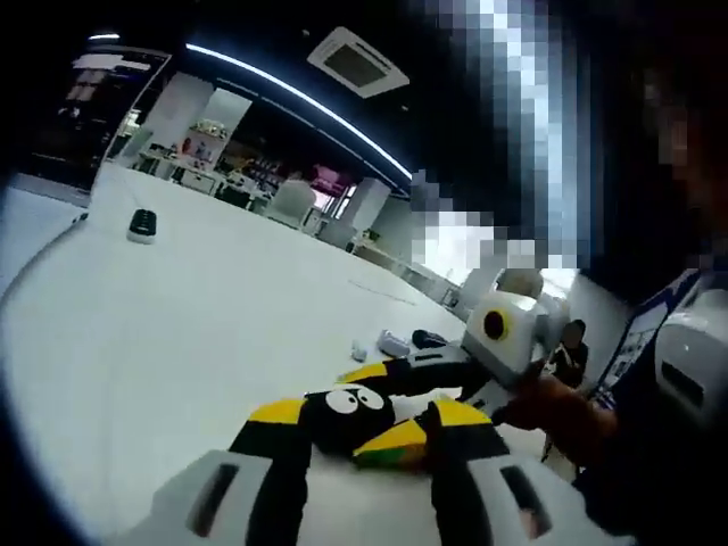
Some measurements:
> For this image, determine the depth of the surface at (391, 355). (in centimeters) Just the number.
33.4
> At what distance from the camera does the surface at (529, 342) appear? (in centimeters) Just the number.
14.4
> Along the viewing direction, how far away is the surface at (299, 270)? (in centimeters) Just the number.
49.6
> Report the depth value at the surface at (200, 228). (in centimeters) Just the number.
38.8
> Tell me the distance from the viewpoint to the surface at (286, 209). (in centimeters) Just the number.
243.0
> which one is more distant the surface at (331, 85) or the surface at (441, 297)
surface at (441, 297)
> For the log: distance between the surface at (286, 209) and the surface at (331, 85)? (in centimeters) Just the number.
191.7
